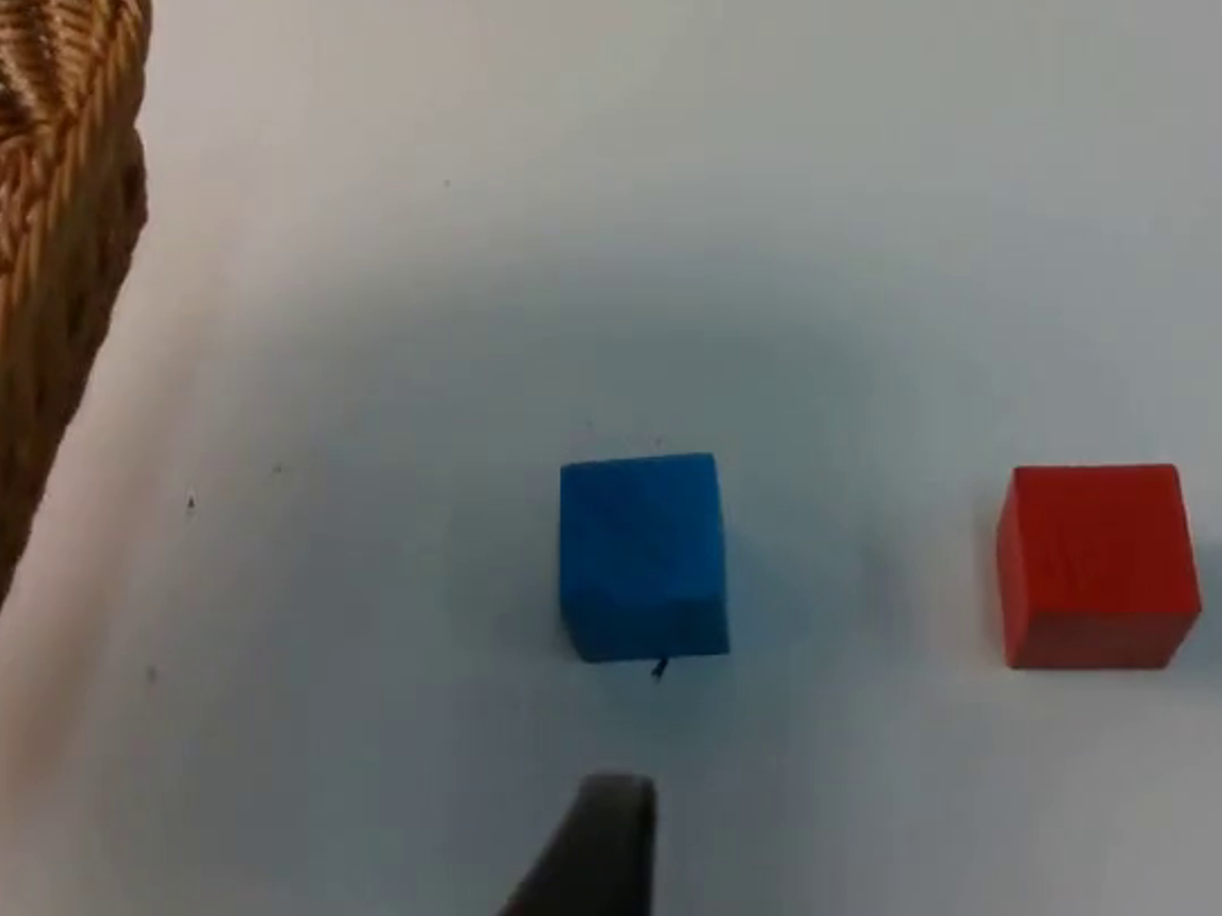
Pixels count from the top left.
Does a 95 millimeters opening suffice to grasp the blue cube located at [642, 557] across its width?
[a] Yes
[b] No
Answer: [a]
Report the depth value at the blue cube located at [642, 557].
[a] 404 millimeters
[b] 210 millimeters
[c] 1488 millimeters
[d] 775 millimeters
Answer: [a]
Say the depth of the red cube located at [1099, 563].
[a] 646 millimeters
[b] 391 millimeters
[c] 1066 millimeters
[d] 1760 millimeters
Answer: [b]
